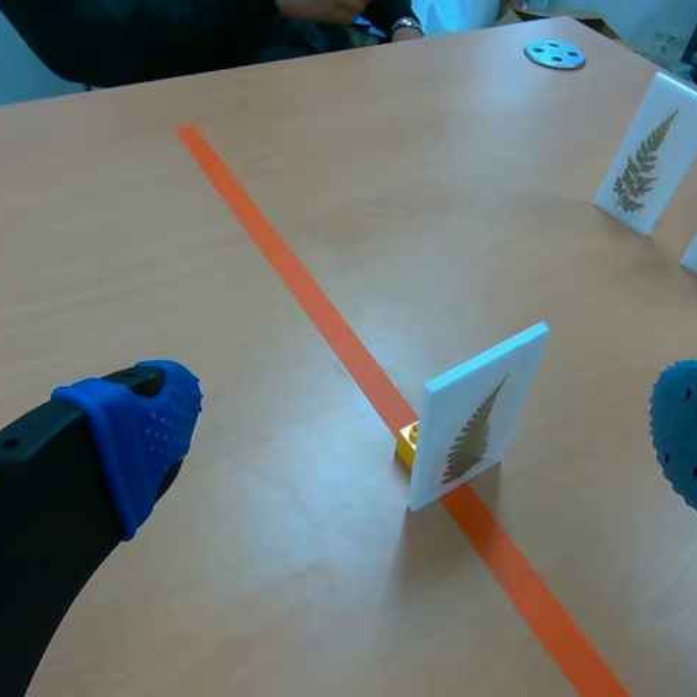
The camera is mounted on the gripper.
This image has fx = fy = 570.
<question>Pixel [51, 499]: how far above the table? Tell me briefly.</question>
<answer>Relative to the table, the height of pixel [51, 499] is 0.208 m.</answer>
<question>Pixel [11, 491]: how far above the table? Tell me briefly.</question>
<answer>Relative to the table, the height of pixel [11, 491] is 0.214 m.</answer>
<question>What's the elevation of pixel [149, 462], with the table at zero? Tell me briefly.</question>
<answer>Relative to the table, the height of pixel [149, 462] is 0.193 m.</answer>
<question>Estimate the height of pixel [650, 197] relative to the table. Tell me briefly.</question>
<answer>Measured up from the table, pixel [650, 197] is at 0.028 m.</answer>
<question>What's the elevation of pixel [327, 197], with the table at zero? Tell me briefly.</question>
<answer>Pixel [327, 197] is 0.000 m above the table.</answer>
